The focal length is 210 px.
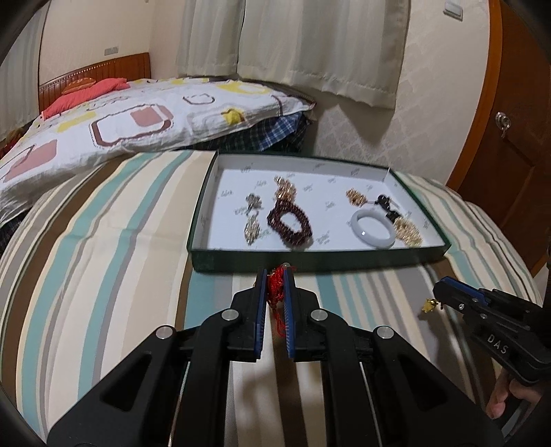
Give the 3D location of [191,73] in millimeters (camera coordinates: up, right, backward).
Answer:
(1048, -593, -1137)

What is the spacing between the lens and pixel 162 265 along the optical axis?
19.3 cm

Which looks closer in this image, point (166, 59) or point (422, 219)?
point (422, 219)

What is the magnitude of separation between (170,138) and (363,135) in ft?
2.59

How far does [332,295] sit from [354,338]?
0.14m

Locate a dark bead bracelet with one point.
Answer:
[290, 225]

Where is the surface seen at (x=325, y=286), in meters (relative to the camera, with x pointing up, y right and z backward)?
(-0.065, 0.050, -0.202)

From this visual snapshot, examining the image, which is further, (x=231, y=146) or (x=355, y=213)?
(x=231, y=146)

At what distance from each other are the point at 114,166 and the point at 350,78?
873mm

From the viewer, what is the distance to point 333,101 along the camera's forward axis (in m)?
0.85

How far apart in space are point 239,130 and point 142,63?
222.1 cm

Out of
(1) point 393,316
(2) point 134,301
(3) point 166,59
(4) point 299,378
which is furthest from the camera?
(3) point 166,59

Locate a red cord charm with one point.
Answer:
(277,287)

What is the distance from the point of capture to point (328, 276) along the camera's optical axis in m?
0.21

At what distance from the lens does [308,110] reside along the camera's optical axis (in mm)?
910

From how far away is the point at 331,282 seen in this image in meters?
0.21

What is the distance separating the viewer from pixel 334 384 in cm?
4.2

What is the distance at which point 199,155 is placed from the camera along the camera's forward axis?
1.385 ft

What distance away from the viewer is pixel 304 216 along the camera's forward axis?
268 millimetres
